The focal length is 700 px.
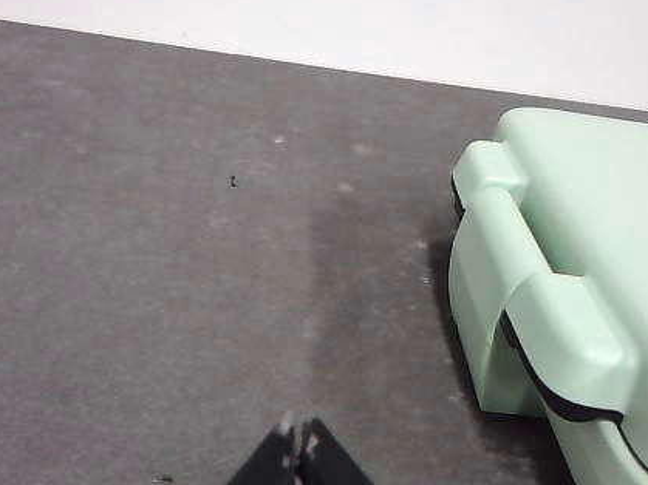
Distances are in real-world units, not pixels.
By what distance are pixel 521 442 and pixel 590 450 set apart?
0.186 ft

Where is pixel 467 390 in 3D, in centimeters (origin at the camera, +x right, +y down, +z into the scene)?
(6.5, 6.7, 31.6)

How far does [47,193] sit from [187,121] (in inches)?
5.93

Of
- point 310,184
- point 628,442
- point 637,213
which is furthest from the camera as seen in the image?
point 310,184

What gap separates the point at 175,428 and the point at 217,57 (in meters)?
0.479

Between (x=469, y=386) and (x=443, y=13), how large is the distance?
0.465 metres

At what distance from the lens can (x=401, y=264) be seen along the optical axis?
398 millimetres

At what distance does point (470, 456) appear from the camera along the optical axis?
0.281 m

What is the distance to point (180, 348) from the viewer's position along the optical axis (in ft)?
1.010

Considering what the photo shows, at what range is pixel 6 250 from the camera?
34.8 centimetres

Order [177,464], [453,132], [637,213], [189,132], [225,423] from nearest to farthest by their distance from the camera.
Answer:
1. [177,464]
2. [225,423]
3. [637,213]
4. [189,132]
5. [453,132]

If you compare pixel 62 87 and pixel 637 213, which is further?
pixel 62 87

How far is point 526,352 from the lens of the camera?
0.251 meters

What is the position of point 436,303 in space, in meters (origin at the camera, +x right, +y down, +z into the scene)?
(0.060, 0.032, 0.371)

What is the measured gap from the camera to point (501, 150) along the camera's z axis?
0.356m

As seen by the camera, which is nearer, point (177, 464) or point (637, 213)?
point (177, 464)

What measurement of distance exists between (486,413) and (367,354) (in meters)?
0.059

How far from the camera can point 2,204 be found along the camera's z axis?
1.263 feet

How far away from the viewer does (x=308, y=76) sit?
66.4cm

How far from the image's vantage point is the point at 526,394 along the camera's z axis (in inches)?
11.46

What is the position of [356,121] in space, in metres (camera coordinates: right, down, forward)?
(0.027, -0.100, 0.584)

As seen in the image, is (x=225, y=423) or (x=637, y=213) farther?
(x=637, y=213)

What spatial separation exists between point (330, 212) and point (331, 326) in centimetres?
11.7
